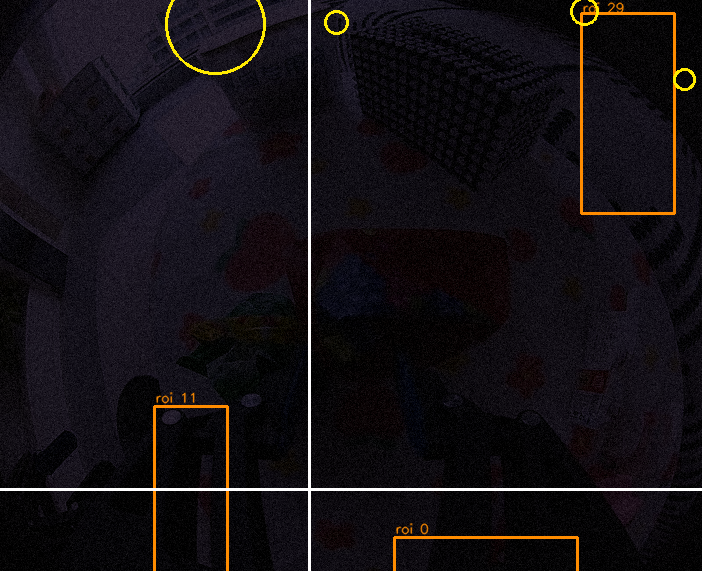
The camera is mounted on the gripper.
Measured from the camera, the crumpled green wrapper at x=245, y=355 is 14 centimetres away.
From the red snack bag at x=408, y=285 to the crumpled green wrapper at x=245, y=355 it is 9 centimetres.
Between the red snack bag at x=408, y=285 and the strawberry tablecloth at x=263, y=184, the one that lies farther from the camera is the strawberry tablecloth.
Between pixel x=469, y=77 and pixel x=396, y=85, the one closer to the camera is pixel x=469, y=77.
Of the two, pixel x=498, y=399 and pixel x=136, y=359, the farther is pixel x=136, y=359.
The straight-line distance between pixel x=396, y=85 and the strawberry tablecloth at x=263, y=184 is 17 centimetres.
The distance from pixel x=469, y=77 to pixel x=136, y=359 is 100 centimetres.
